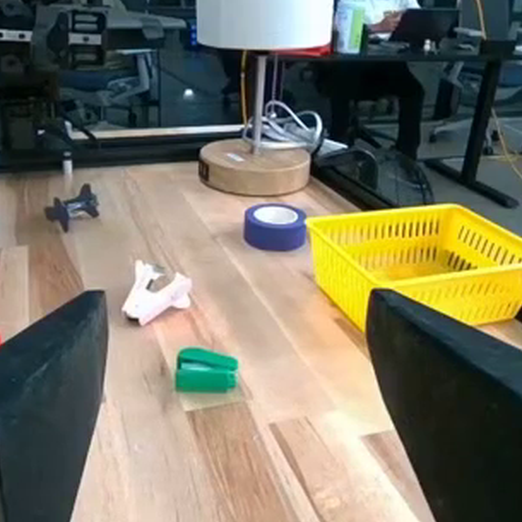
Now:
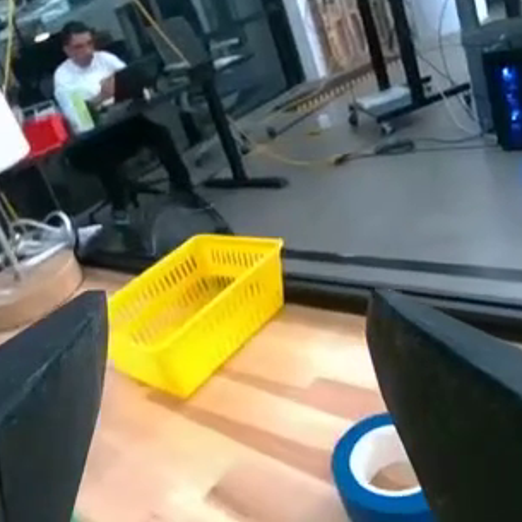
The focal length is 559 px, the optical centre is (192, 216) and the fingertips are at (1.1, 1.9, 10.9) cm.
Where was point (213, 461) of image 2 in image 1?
[379, 410]
